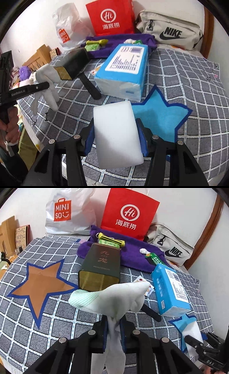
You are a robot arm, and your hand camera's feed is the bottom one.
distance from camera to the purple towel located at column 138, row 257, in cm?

37.4 cm

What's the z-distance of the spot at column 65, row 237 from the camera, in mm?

338 mm

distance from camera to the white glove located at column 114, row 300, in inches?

3.4 in

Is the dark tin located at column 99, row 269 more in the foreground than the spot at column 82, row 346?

no

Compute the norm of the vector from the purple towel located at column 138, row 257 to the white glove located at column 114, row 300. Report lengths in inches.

12.8 in

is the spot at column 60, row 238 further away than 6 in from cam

yes

